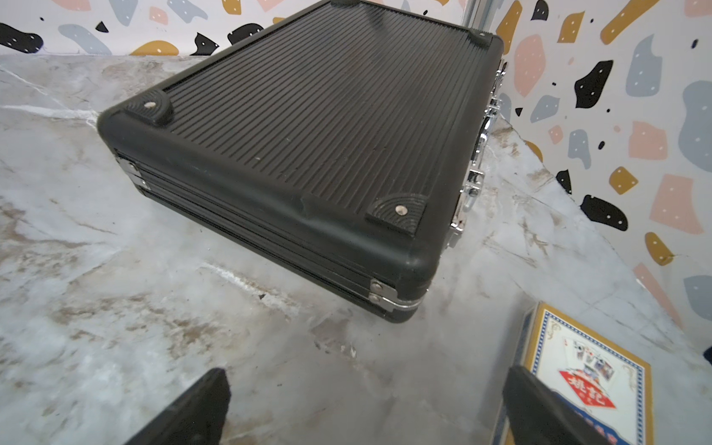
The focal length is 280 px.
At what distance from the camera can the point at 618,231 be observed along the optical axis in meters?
0.26

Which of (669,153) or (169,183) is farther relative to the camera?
(669,153)

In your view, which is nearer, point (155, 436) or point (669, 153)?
point (155, 436)

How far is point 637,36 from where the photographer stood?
0.23 meters

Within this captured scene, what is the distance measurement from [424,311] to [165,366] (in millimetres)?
140

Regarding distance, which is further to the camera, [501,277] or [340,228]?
[501,277]

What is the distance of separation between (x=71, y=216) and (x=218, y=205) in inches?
4.64

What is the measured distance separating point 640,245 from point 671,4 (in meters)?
0.18

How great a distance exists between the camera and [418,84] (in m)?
0.21

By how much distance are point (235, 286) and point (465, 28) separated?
1.031 ft

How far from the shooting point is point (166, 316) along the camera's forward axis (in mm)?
163

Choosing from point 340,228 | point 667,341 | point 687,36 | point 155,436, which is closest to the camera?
point 155,436

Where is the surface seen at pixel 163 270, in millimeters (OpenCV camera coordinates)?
(-117, 27, 179)

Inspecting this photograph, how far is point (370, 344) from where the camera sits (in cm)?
16.0

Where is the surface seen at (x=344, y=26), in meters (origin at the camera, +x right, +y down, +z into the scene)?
(-0.011, -0.175, 0.271)

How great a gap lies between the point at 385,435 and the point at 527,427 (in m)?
0.07

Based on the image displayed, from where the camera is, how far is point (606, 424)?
127 mm

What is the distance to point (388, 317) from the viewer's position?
15.7cm

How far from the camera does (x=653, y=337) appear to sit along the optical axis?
0.555ft

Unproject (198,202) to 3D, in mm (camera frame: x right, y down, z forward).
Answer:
(-93, -11, 174)

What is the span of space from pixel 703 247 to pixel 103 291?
0.41 metres

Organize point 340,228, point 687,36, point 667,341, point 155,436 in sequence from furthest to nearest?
point 687,36, point 667,341, point 340,228, point 155,436

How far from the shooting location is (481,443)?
135mm
